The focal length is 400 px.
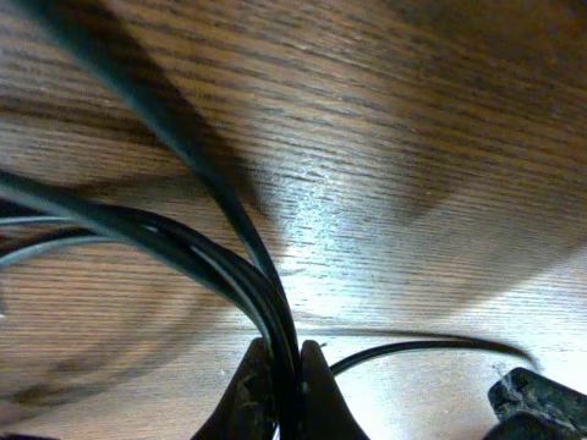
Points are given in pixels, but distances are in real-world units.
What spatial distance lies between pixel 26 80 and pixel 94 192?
0.022m

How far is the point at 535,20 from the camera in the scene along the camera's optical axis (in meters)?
0.067

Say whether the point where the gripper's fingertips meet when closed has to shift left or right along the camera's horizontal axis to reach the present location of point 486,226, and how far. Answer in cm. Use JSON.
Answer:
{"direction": "right", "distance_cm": 5.2}

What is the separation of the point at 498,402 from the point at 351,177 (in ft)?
0.324

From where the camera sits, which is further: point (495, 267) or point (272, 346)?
point (495, 267)

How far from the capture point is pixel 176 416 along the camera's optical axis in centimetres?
14.7

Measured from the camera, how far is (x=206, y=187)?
75mm

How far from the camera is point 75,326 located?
9.9 centimetres

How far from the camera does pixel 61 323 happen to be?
0.316ft

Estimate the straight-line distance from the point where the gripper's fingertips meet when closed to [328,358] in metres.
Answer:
0.048

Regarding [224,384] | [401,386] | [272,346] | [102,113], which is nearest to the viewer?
[102,113]

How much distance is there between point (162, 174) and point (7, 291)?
0.046m

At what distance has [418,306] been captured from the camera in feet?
0.416

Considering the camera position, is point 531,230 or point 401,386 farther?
point 401,386

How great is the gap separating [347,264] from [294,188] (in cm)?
3.1

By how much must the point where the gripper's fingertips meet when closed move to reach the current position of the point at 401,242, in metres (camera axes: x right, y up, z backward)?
(0.029, 0.028, -0.007)

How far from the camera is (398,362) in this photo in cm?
15.5

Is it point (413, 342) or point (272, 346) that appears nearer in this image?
point (272, 346)

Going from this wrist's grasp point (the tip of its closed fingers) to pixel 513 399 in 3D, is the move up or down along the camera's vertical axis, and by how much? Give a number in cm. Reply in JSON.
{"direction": "down", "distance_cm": 2.4}

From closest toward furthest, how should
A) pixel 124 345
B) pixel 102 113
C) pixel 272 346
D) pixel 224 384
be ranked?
pixel 102 113
pixel 272 346
pixel 124 345
pixel 224 384

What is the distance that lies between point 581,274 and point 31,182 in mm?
162

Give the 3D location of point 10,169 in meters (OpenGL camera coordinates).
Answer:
(-0.048, 0.009, -0.066)

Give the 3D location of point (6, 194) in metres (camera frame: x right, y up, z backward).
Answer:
(-0.049, 0.004, -0.067)

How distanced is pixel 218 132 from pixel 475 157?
2.18 inches

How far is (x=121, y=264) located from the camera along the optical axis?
0.087 meters

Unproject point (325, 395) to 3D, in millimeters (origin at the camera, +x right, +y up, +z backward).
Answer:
(6, -30, -67)

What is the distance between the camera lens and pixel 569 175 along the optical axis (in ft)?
0.319
